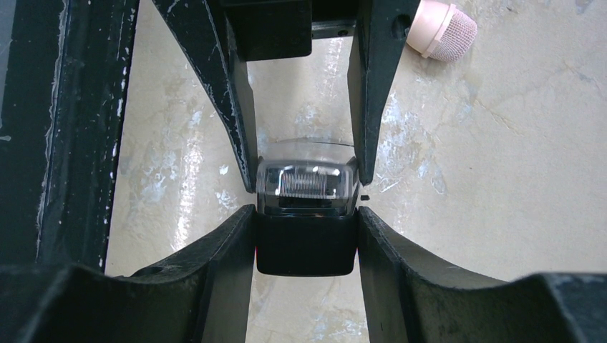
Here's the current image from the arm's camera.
In this image, the depth of pixel [139, 30] is roughly twelve inches.
As far as I can tell, pixel [512, 46] is thirteen inches from the camera.
The actual distance between pixel [506, 271] and pixel [499, 228] is close to two inches.
Pixel [474, 263] has a depth from the camera of thirteen inches.
The segment joining pixel [146, 101] and pixel [94, 258] has a length of seven inches.
Pixel [146, 101] is at a depth of twelve inches.
